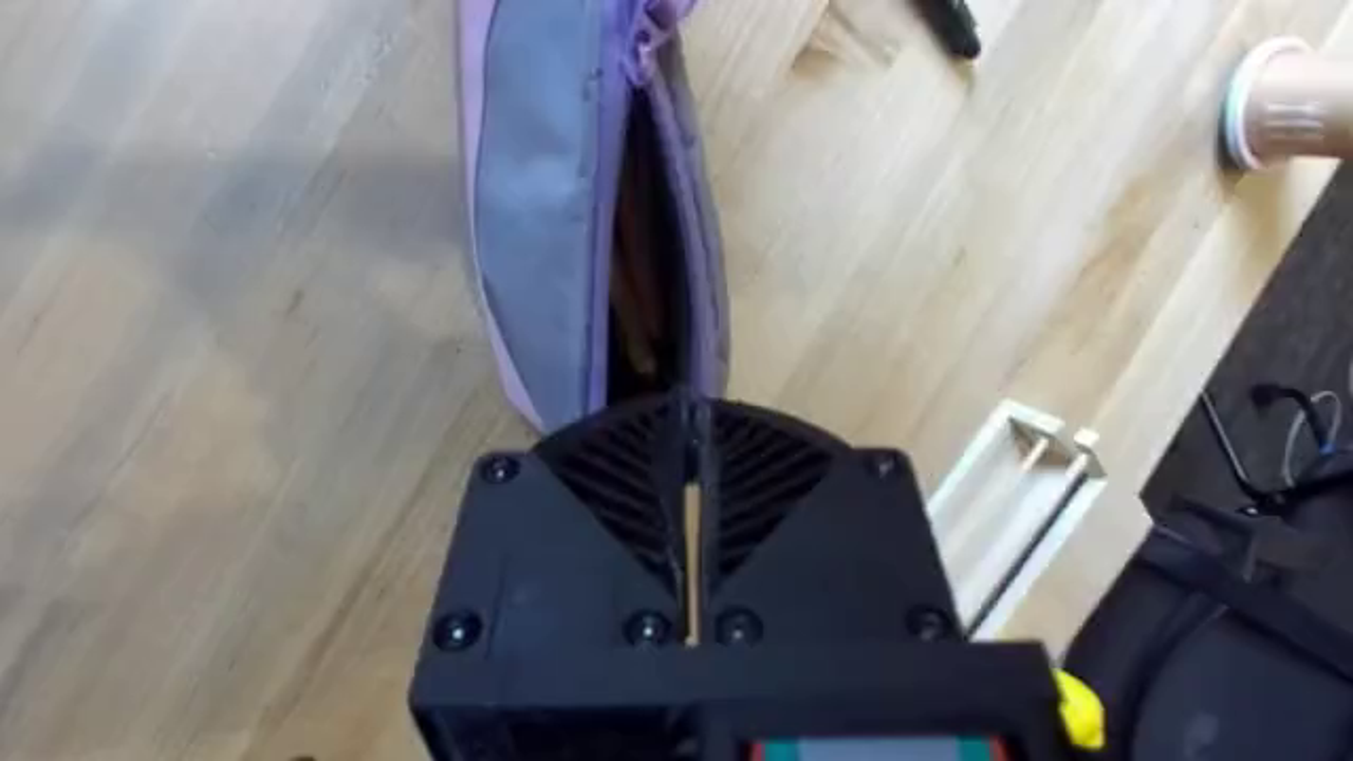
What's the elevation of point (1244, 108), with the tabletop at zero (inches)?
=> Roughly 0.6 inches
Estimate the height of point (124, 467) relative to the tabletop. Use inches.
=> Roughly 0.0 inches
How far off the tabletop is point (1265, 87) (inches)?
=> Roughly 1.0 inches
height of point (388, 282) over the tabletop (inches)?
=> Roughly 0.0 inches
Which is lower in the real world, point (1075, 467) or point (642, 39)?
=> Point (1075, 467)
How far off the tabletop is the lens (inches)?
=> Roughly 12.6 inches
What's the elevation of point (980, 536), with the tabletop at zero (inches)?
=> Roughly 1.0 inches
